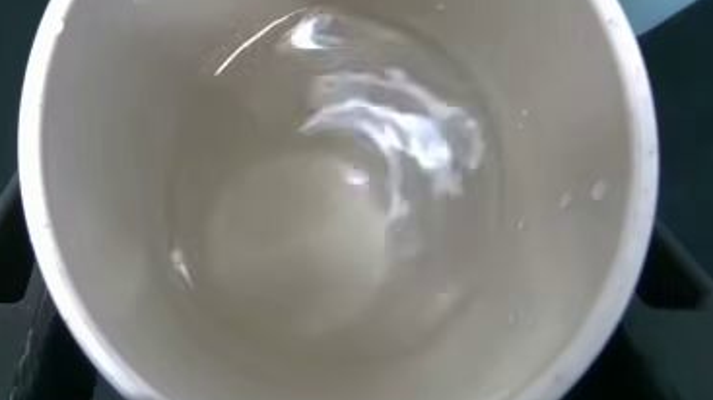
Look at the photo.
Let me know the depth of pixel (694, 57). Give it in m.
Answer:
0.238
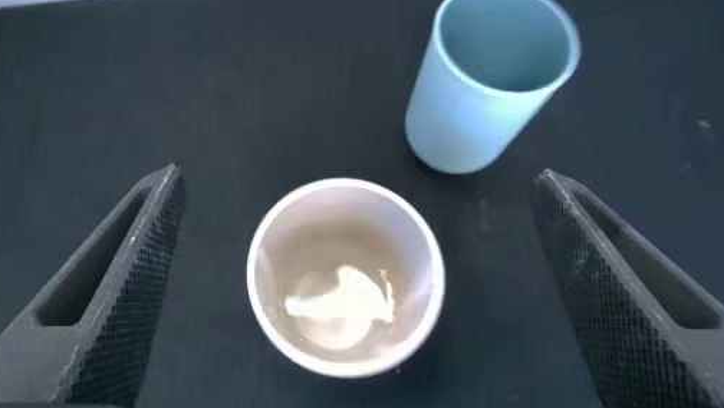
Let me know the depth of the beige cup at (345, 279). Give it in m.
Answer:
0.273
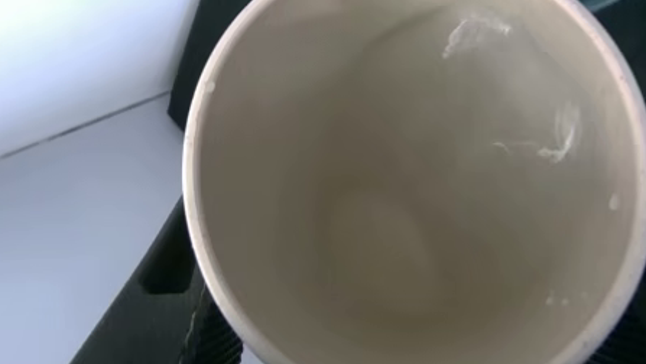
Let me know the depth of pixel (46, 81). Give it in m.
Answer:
0.363
